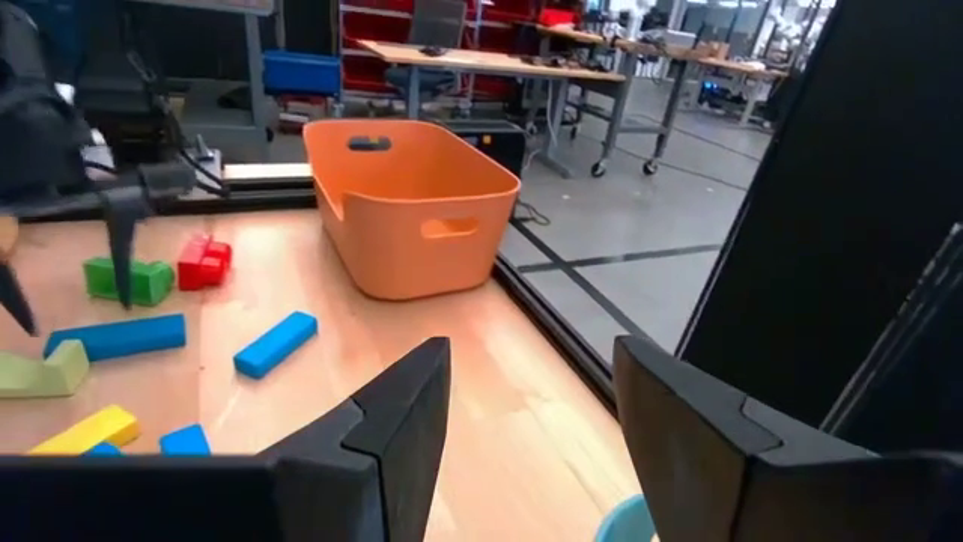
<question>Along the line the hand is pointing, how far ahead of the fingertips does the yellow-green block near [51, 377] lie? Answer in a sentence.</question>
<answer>Ignoring sideways offset, the yellow-green block near [51, 377] is ahead of the fingertips along the approach axis by 19.2 centimetres.</answer>
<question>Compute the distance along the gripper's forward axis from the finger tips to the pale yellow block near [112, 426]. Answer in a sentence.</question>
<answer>Along where the gripper points, the separation between its tips and the pale yellow block near [112, 426] is 16.1 centimetres.</answer>
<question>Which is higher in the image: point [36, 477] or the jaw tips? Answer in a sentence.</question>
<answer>In the image, the jaw tips appear higher than point [36, 477].</answer>
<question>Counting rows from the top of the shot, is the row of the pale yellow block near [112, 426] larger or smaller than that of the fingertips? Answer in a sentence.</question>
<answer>The row number is larger for the pale yellow block near [112, 426].</answer>
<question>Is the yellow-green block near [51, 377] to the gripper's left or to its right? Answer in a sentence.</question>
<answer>In the photo, the yellow-green block near [51, 377] is found to the left of the gripper.</answer>
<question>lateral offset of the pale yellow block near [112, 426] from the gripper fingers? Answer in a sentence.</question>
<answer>The lateral move that lines the hand up with the pale yellow block near [112, 426] is 25.3 centimetres to the left.</answer>
